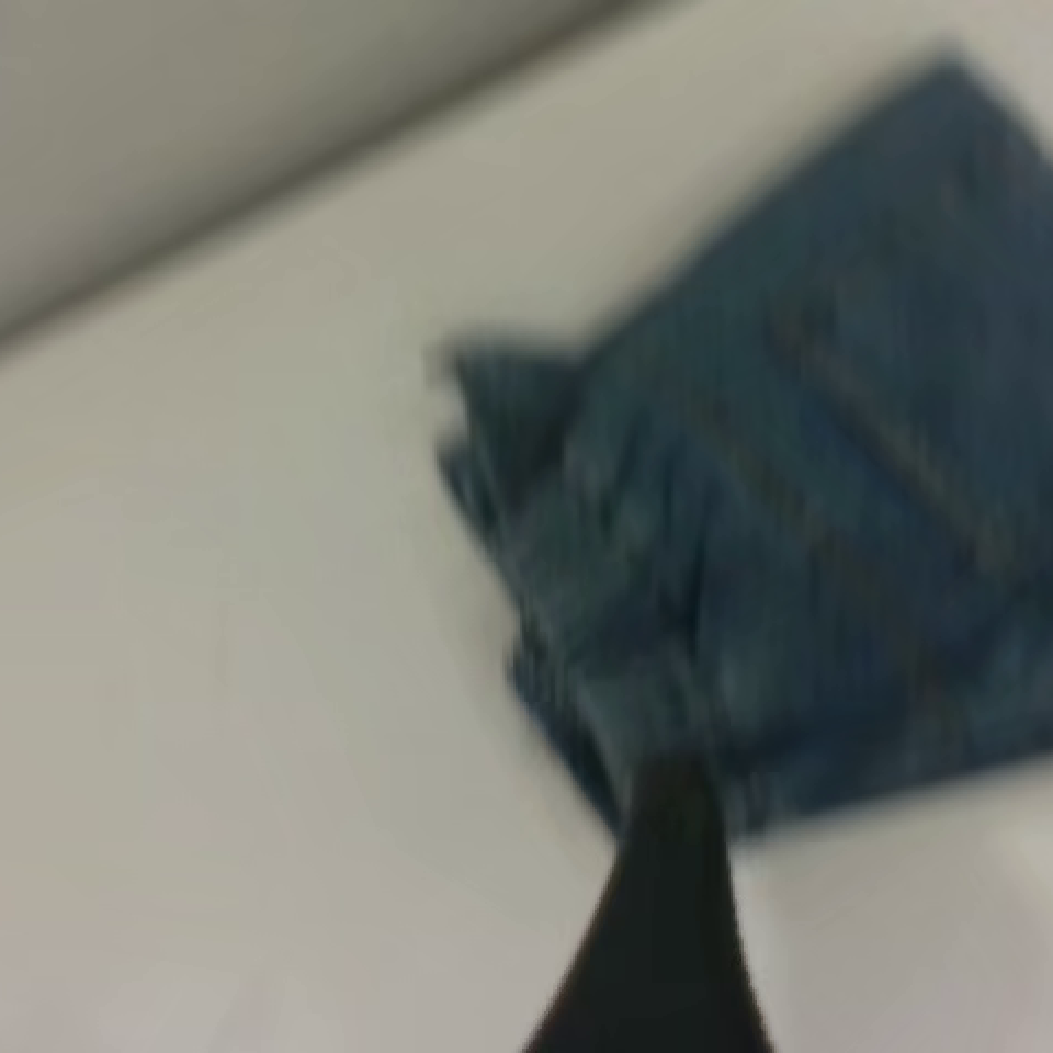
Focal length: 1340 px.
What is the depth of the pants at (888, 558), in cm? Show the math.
True size ~ 21.0 cm
Edges: (704, 251), (1011, 763)
Size in pixels = sqrt((1011 - 704)**2 + (763 - 251)**2) = 597 px
Depth = focal length * true size / size in pixels = 1340 * 21.0 / 597 = 47.1 cm
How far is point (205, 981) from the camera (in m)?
0.496
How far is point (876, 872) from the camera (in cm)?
45.4
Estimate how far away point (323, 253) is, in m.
0.545
